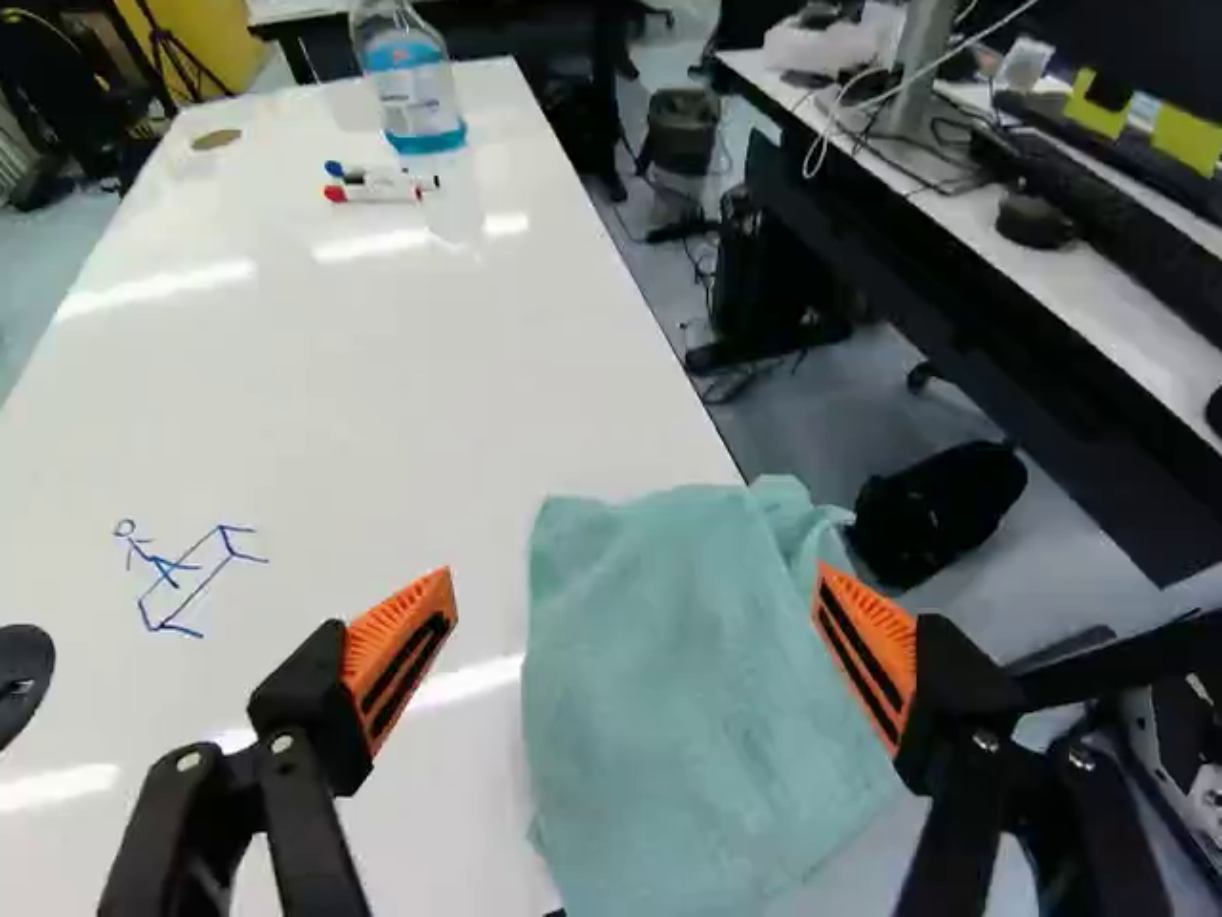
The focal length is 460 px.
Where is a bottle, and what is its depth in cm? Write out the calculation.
Pixel: (401, 48)
Edges: (374, 82), (450, 63)
Apparent size = √((450 − 374)² + (82 − 63)²) = 78 px
True size ≈ 9.9 cm
Depth = focal length × true size / apparent size = 460 × 9.9 / 78 = 58.4 cm
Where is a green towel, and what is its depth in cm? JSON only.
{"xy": [707, 759], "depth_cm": 19.9}
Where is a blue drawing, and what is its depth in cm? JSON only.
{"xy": [176, 574], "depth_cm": 29.7}
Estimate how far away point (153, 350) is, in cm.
41.7
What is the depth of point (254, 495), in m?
0.33
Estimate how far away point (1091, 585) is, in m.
1.11
